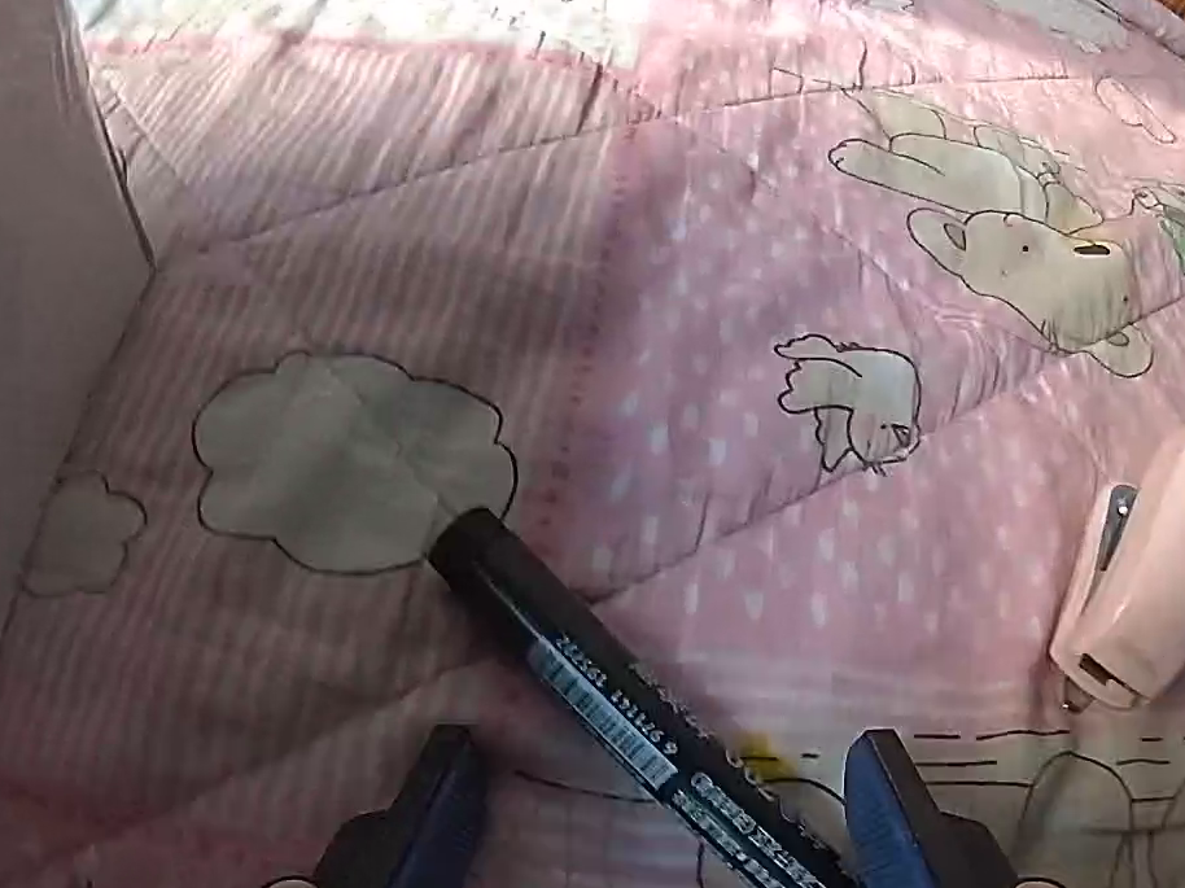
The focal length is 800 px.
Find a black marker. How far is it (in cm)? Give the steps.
Location: (510, 590)
Edges: (656, 799), (715, 739)
Apparent span = sqrt((715 - 656)^2 + (799 - 739)^2) = 84 px
Actual span: about 1.3 cm
Depth = focal length * actual span / apparent span = 800 * 1.3 / 84 = 12.4 cm
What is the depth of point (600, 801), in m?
0.122
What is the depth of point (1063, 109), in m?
0.262
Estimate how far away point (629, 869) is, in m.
0.118
